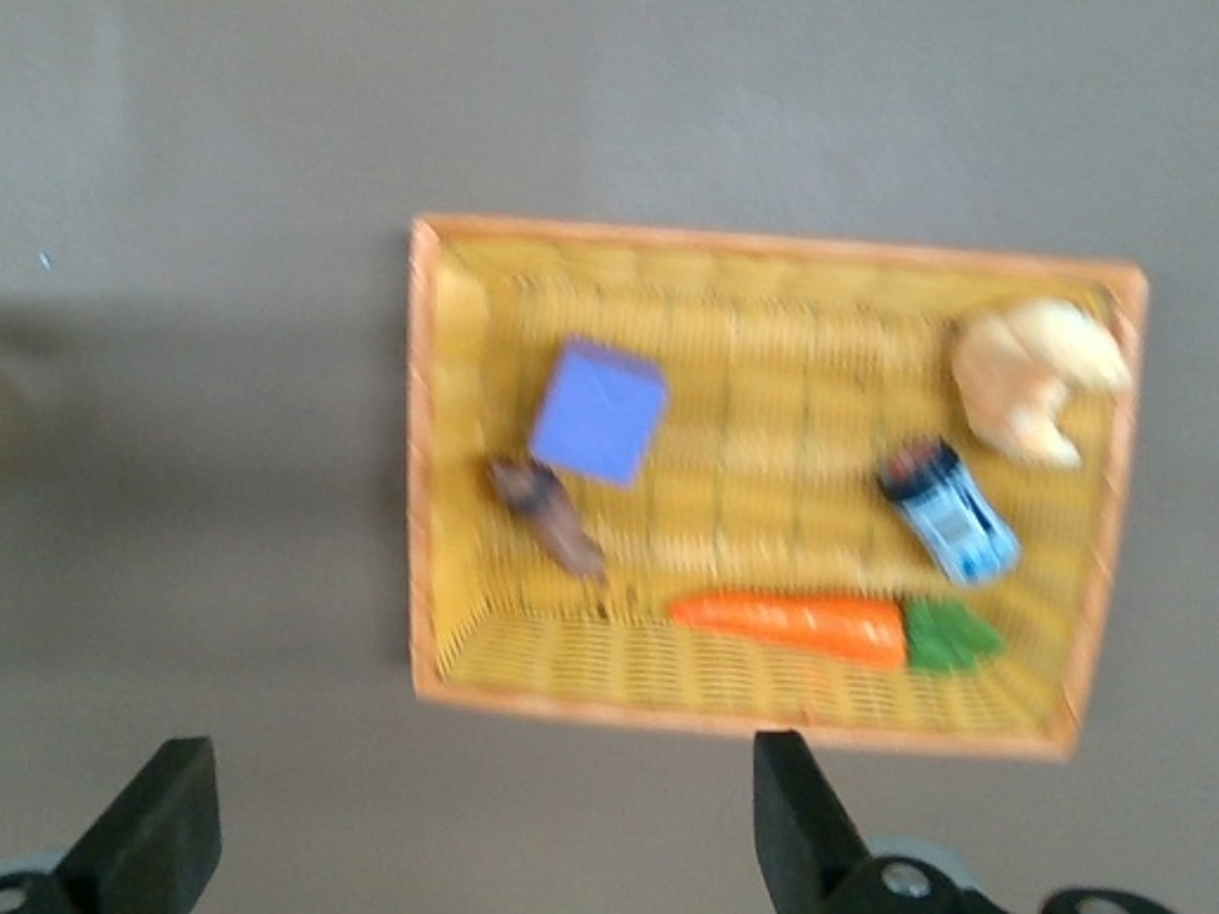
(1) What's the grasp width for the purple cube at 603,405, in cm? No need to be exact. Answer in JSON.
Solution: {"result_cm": 6}
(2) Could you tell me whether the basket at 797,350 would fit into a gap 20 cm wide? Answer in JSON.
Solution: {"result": false}
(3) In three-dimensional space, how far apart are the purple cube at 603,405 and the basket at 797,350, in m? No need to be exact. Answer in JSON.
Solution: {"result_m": 0.13}
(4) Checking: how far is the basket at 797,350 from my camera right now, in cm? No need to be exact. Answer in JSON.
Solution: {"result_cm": 55}
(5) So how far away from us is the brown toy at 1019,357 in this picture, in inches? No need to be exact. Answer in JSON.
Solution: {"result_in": 19}
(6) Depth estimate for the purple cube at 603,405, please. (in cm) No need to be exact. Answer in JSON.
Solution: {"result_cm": 50}
